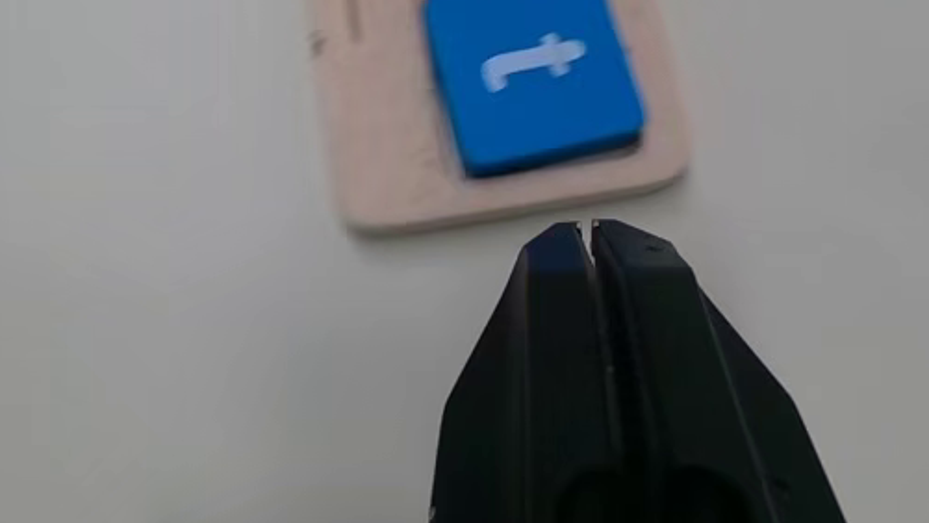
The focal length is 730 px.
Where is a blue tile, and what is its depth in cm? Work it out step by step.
Pixel: (531, 65)
Edges: (441, 90), (620, 48)
Size in pixels = sqrt((620 - 441)**2 + (90 - 48)**2) = 184 px
True size ~ 3.3 cm
Distance = focal length * true size / size in pixels = 730 * 3.3 / 184 = 13.1 cm
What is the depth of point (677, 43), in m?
0.143
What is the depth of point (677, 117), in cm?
13.5
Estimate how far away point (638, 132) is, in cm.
12.8
